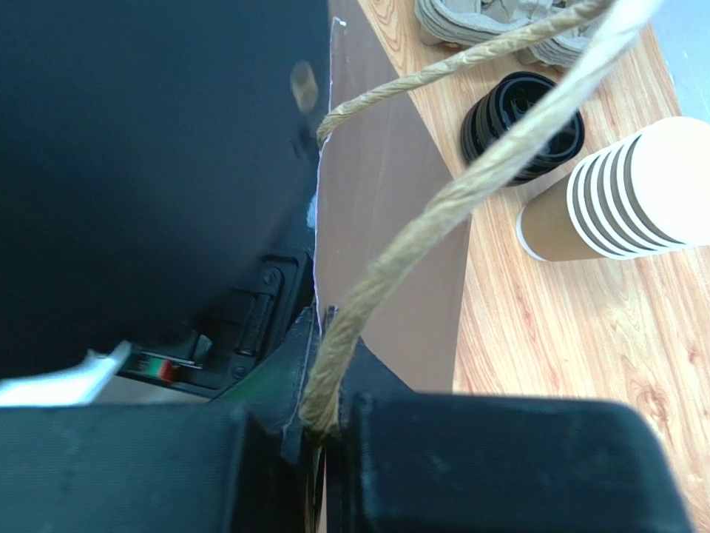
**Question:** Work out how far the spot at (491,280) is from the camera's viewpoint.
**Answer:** approximately 0.459 m

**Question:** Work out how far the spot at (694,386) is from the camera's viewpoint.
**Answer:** approximately 0.502 m

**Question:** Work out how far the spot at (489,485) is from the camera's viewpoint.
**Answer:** approximately 0.031 m

